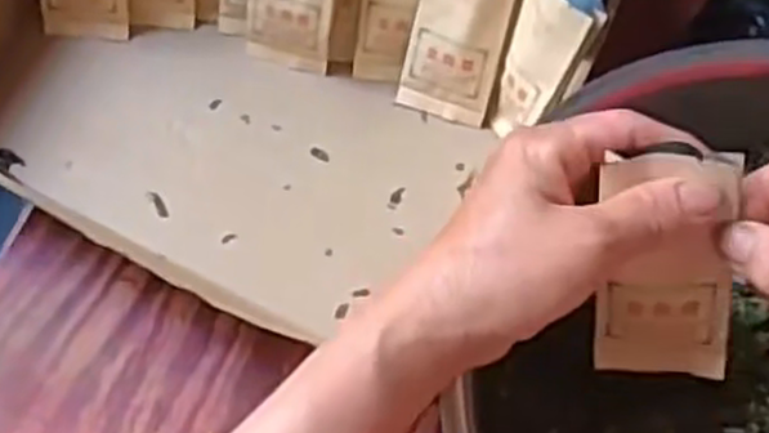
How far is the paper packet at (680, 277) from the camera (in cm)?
38.5
